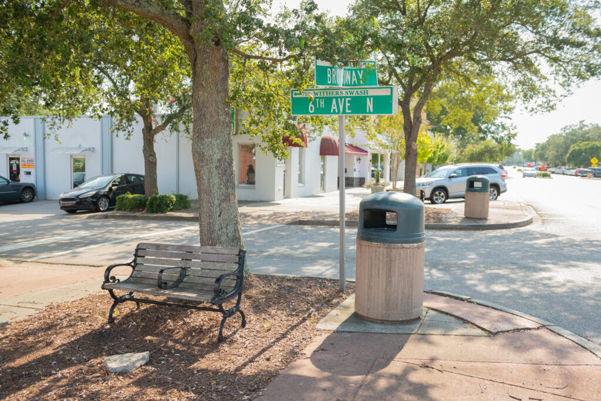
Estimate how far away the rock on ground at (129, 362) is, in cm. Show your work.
Edges: (104, 364), (149, 360)
Actual size ≈ 37.5 cm
Apparent size = √((149 - 104)² + (364 - 360)²) = 45 px
Focal length ≈ 470 px
Depth = focal length · actual size / apparent size = 470 · 37.5 / 45 = 391.7 cm
